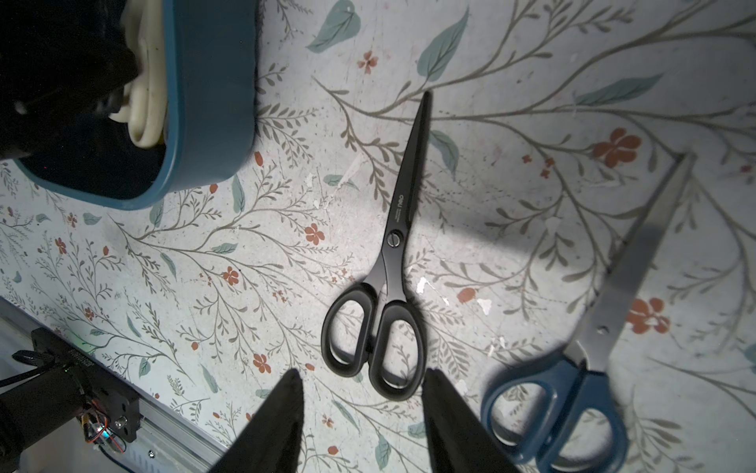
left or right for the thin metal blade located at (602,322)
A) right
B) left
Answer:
A
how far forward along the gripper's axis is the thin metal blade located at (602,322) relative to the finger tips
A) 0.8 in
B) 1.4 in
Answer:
B
